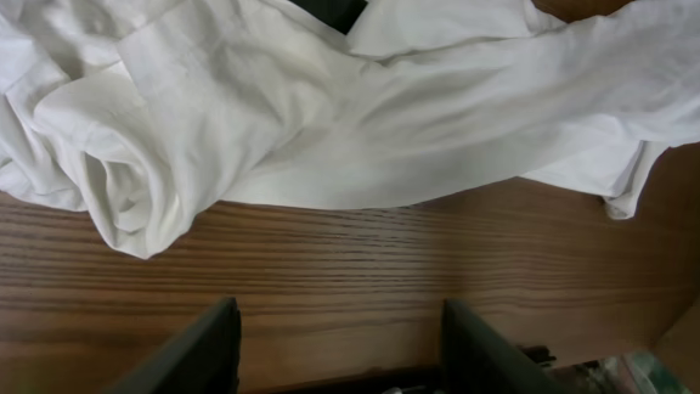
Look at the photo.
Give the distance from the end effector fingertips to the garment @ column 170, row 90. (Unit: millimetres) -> Estimated at 115 mm.
